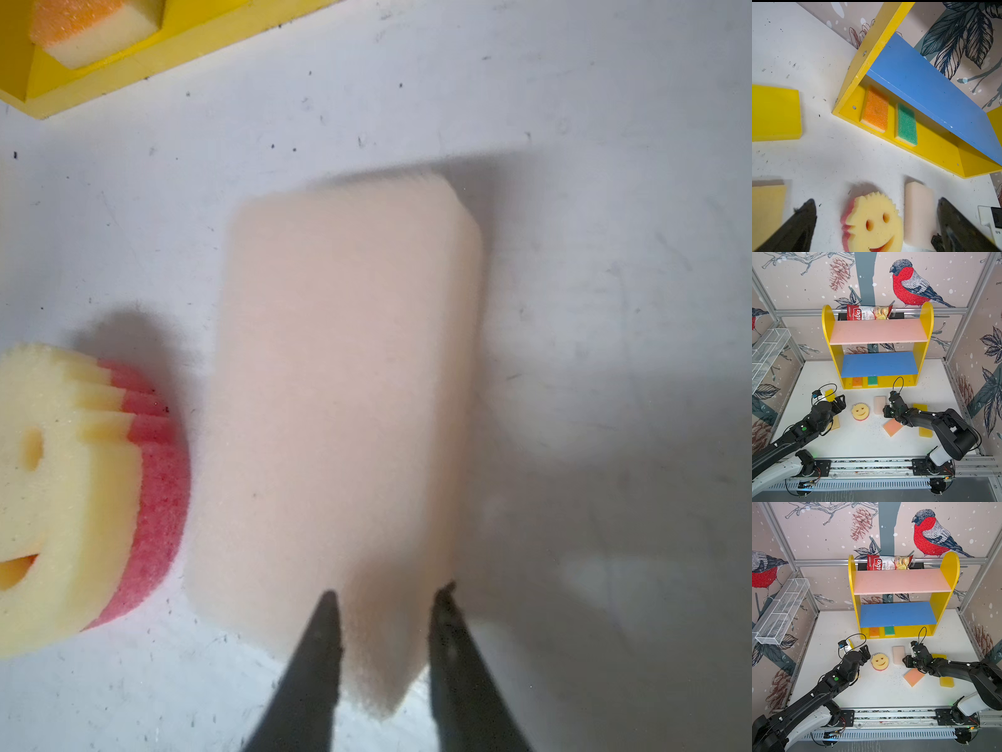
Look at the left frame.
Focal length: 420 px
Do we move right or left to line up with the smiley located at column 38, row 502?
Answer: left
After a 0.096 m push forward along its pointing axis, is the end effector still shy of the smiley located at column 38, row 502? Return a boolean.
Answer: false
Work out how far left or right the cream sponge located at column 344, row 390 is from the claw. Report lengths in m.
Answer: 0.009 to the left
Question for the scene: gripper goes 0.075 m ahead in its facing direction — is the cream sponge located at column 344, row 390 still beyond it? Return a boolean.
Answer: false
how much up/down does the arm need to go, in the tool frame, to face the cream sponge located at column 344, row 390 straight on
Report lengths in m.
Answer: 0.036 up
